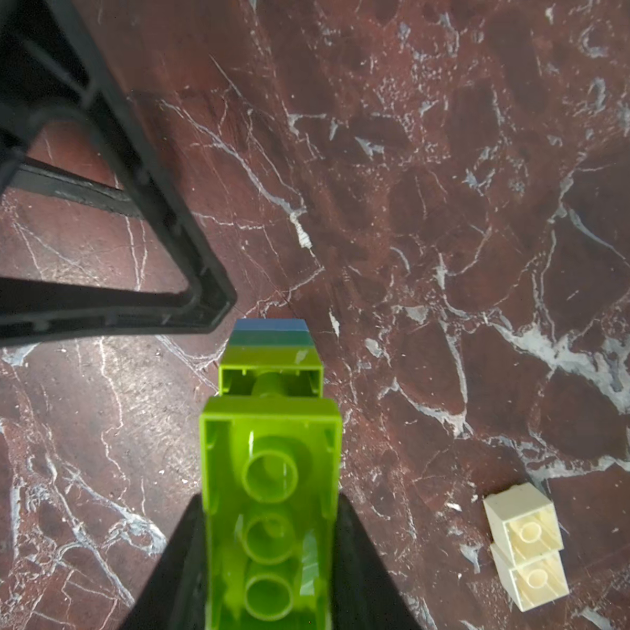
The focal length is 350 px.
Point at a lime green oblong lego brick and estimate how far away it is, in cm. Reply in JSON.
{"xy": [270, 440], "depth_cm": 8.0}
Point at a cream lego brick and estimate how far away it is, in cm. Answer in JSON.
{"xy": [518, 510], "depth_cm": 21.4}
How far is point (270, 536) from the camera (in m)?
0.082
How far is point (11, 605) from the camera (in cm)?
23.4
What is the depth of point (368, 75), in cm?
18.8
